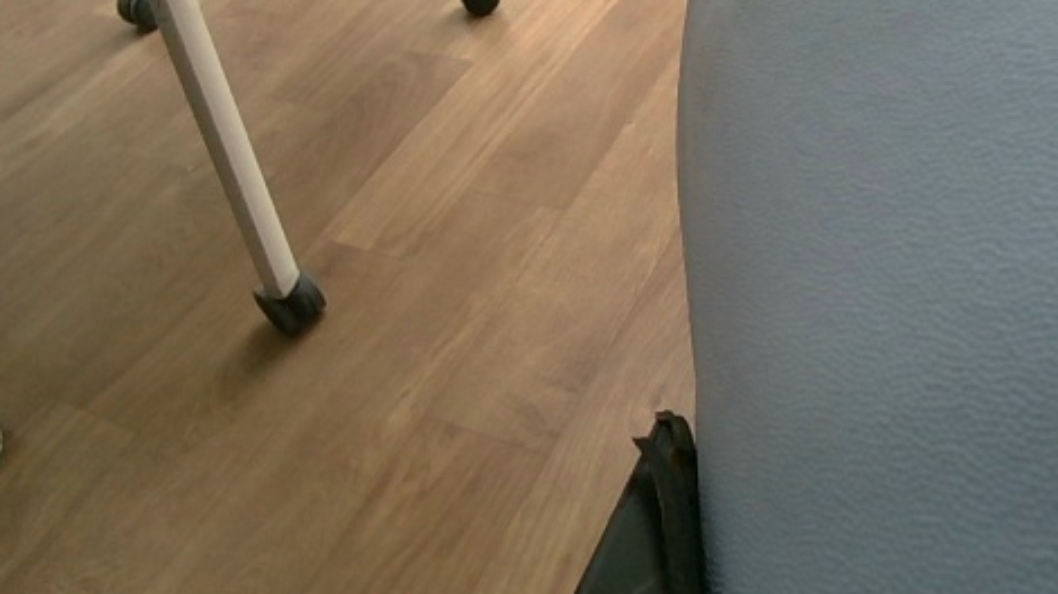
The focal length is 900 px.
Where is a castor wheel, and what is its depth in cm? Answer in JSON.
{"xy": [293, 313], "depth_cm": 75.7}
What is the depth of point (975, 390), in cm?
6.2
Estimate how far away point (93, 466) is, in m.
0.715
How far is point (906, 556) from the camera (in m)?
0.062
